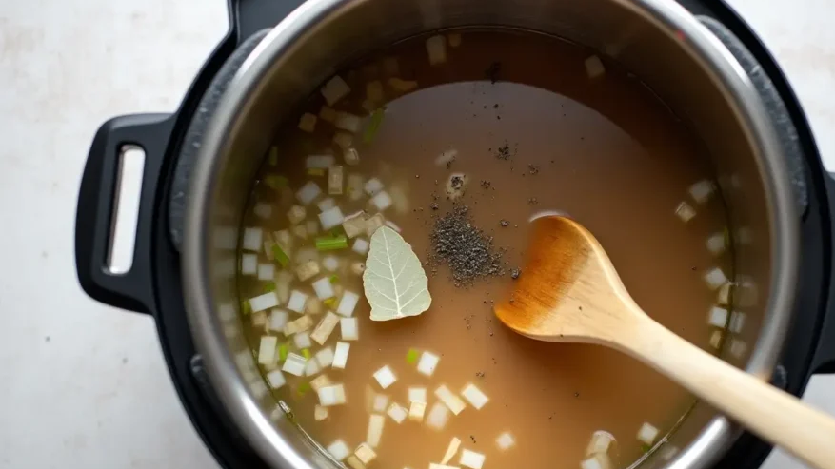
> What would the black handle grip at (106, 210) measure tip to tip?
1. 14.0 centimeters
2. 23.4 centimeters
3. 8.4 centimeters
3
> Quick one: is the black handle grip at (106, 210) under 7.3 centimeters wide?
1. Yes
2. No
1
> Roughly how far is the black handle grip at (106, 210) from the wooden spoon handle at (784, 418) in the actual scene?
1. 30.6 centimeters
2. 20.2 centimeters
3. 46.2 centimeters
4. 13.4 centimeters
1
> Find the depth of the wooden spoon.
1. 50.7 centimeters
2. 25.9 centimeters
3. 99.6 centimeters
1
